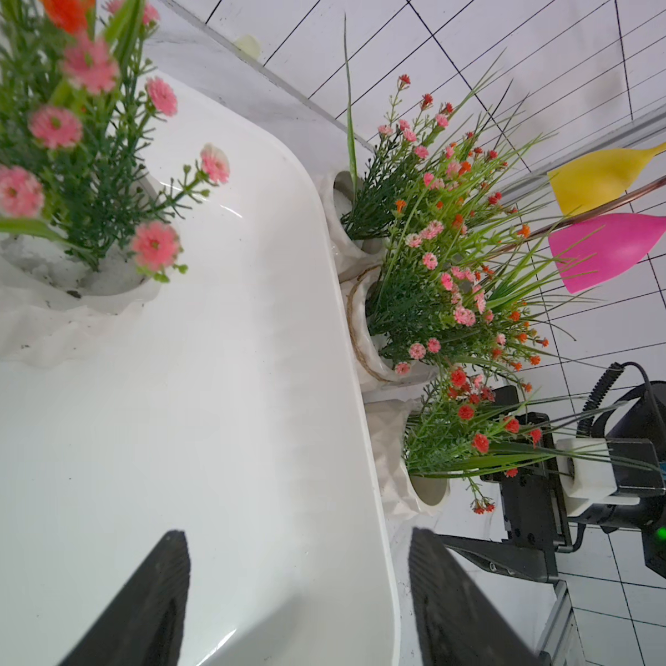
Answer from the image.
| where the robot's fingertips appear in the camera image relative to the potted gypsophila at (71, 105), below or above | below |
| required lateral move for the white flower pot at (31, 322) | left |
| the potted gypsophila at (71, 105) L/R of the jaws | left |
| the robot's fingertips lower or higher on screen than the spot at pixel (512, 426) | lower |
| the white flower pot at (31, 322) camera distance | 143 mm |
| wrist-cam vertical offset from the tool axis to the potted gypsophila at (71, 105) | 93 mm up |
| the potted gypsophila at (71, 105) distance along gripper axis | 37 mm |
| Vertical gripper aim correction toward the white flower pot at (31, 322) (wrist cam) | up |
